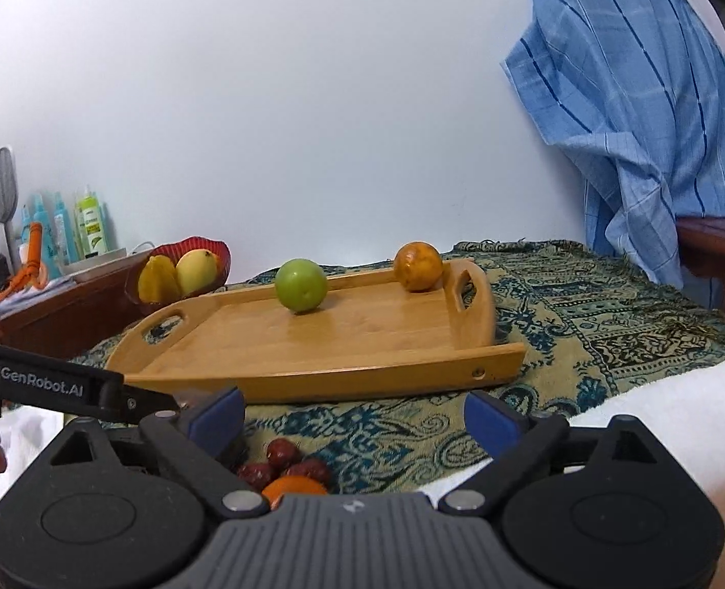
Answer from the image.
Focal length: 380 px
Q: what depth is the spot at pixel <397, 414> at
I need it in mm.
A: 233 millimetres
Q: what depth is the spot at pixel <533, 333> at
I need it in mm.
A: 290 millimetres
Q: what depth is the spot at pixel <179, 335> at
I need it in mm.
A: 413 millimetres
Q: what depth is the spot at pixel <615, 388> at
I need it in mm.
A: 201 millimetres
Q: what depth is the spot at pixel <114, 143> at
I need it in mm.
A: 828 millimetres
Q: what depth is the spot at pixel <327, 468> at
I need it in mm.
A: 187 millimetres
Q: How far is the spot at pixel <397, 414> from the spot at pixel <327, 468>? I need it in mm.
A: 63 millimetres
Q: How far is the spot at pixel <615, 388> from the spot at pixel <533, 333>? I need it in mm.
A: 97 millimetres
